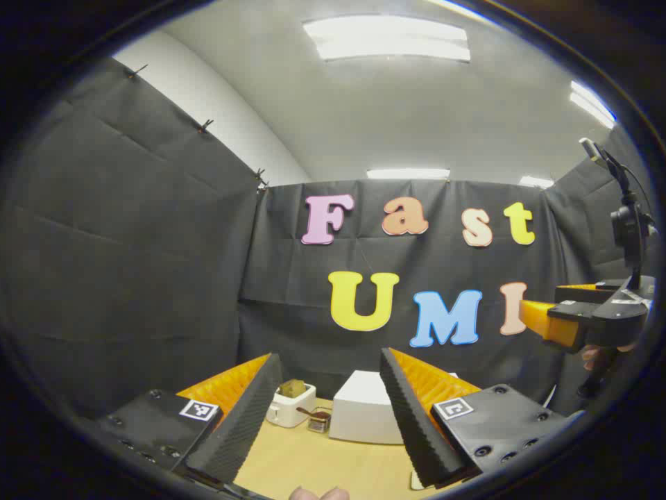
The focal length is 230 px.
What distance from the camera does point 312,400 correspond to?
77.1 centimetres

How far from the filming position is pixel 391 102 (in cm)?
203.5

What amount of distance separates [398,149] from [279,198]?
7.497 feet

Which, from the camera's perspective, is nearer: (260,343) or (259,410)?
(259,410)

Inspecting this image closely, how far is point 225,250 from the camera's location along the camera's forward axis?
117.0 cm

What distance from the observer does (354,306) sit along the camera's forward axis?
44.05 inches

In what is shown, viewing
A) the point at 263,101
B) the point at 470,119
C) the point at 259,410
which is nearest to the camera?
the point at 259,410

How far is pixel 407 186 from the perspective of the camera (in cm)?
133.2

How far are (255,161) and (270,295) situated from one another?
209.8 cm

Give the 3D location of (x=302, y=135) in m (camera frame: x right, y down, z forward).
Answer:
(-0.447, -1.974, 2.917)

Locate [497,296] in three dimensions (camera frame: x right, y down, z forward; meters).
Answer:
(0.906, 0.288, 0.949)

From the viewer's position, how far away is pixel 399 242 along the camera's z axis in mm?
1195

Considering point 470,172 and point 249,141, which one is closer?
point 249,141

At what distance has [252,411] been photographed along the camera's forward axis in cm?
7.6

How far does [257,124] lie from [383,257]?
2.774 metres

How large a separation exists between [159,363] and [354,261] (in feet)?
3.821

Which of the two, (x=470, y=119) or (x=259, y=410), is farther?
(x=470, y=119)

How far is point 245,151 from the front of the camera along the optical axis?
229.2cm

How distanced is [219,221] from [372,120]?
246.0 cm

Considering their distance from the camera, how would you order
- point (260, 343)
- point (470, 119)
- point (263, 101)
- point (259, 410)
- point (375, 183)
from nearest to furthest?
point (259, 410) < point (260, 343) < point (375, 183) < point (470, 119) < point (263, 101)

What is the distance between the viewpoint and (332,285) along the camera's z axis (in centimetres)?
117.6

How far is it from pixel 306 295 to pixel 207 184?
926 millimetres

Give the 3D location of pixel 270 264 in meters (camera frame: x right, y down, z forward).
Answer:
(-0.380, 0.102, 1.299)
